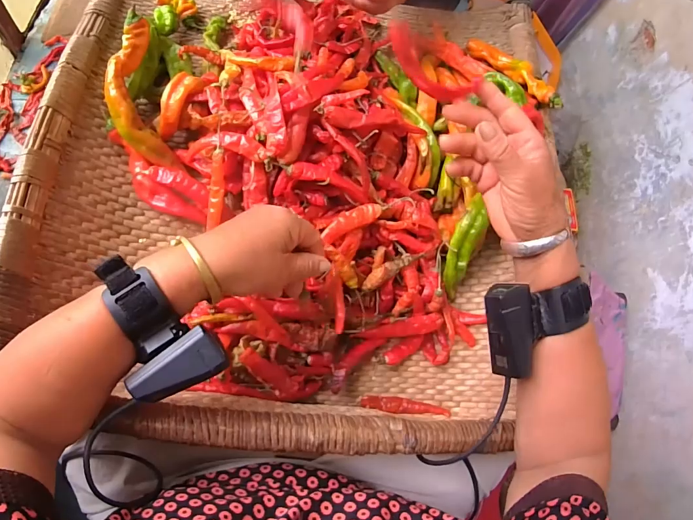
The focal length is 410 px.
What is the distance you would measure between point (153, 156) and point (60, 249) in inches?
5.38

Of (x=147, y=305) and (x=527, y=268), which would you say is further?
(x=527, y=268)

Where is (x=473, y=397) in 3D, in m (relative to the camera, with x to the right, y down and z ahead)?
(0.148, 0.152, 0.420)

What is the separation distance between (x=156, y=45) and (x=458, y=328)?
472 millimetres

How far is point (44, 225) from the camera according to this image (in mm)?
294

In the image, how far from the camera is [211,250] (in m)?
0.25

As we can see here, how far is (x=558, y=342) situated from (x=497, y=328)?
56mm

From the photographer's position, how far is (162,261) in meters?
0.24

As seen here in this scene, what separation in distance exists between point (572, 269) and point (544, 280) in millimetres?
25

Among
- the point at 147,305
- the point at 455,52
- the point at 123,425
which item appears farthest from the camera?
the point at 455,52

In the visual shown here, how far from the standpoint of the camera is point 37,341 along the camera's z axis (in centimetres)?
19.3

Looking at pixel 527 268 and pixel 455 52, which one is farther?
pixel 455 52

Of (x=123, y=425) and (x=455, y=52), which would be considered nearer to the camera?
(x=123, y=425)

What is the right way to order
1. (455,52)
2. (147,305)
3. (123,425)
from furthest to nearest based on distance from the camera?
(455,52)
(123,425)
(147,305)

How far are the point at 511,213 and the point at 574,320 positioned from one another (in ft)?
0.32

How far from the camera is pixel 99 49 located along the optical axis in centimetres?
35.9

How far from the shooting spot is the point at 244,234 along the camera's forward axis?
26.5 cm

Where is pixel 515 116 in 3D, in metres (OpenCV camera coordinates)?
(0.134, -0.105, 0.279)

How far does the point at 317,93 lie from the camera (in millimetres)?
365

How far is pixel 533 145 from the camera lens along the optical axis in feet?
0.89

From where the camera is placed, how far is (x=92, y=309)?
0.21m

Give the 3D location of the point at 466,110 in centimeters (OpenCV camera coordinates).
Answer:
(9.8, -11.3, 29.4)

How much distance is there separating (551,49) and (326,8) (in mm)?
628
